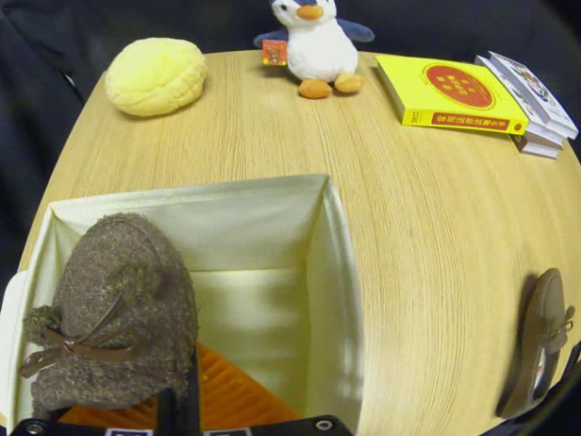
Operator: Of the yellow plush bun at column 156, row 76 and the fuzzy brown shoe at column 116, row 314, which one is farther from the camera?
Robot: yellow plush bun
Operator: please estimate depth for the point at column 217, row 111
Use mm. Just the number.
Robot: 461
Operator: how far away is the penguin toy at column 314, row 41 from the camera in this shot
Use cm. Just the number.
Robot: 41.1
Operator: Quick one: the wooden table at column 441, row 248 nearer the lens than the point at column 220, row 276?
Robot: No.
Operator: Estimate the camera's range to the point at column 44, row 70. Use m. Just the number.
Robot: 0.564
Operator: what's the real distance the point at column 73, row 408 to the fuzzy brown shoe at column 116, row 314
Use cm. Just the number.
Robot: 4.7
